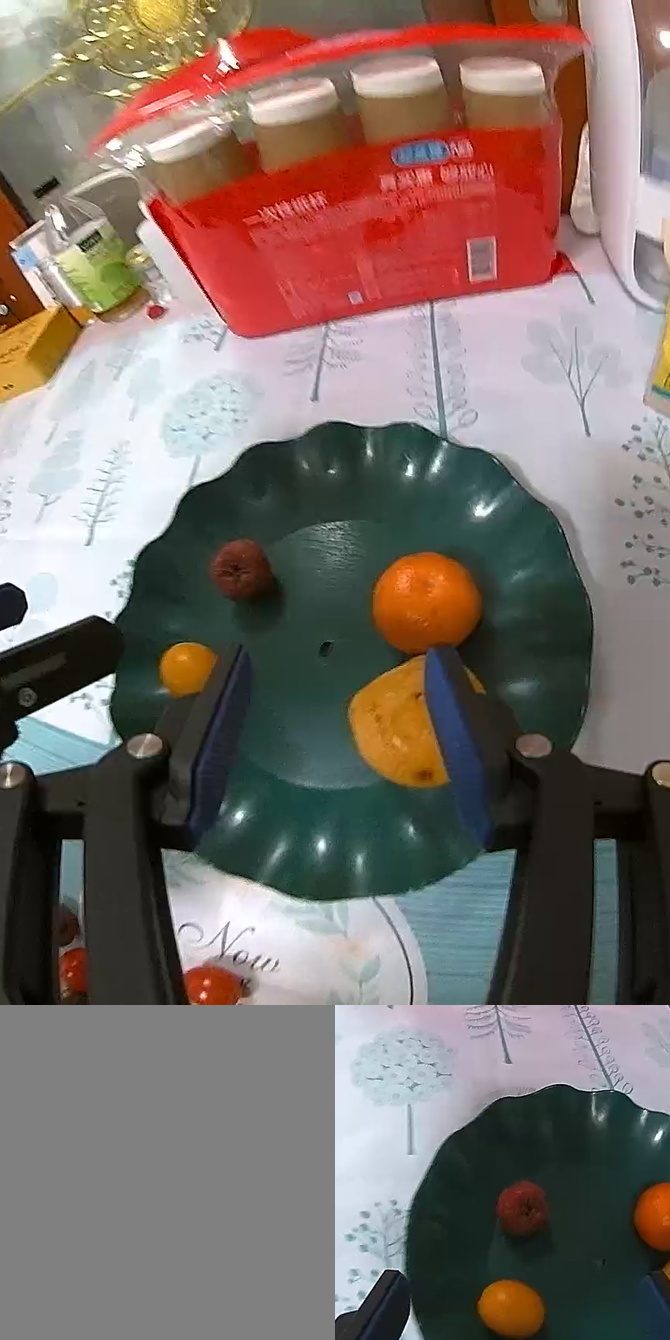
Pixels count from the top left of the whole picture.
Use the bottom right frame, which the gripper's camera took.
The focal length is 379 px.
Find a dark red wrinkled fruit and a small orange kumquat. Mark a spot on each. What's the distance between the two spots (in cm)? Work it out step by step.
Dark red wrinkled fruit: pixel (522, 1207), depth: about 21.4 cm
Small orange kumquat: pixel (511, 1307), depth: about 18.7 cm
Gap across the image: about 5.0 cm
Depth gap = 21.4 - 18.7 = 2.7 cm
Total distance = sqrt(gap across the image^2 + depth gap^2) = sqrt(5.0^2 + 2.7^2) = 5.7 cm
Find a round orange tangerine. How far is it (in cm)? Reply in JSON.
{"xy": [667, 1215], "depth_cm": 22.2}
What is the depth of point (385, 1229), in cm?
22.2
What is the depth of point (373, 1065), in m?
0.272
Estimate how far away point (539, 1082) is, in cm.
29.4
